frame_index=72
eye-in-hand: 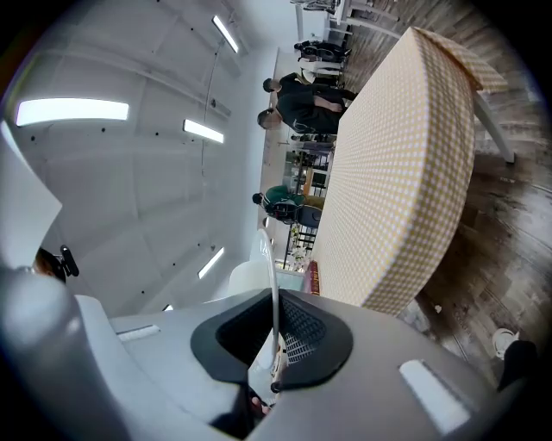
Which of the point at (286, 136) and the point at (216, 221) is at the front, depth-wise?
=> the point at (216, 221)
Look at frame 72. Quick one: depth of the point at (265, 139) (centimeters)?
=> 359 cm
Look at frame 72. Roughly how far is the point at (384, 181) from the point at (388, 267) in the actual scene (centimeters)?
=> 23 cm
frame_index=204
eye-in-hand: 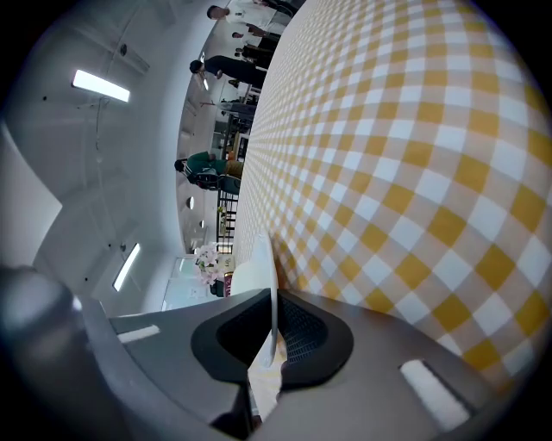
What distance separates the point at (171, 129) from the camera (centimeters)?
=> 221 cm
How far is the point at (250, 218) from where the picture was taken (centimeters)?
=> 32 cm
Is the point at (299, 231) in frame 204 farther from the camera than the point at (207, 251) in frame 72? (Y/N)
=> N
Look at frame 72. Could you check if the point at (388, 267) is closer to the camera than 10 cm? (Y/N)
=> N
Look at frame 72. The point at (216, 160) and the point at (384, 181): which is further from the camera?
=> the point at (216, 160)
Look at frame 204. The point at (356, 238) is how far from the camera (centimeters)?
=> 7 cm
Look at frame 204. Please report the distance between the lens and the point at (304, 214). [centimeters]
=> 12 cm
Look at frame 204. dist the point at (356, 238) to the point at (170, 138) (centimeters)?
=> 400 cm
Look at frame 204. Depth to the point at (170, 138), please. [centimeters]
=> 230 cm
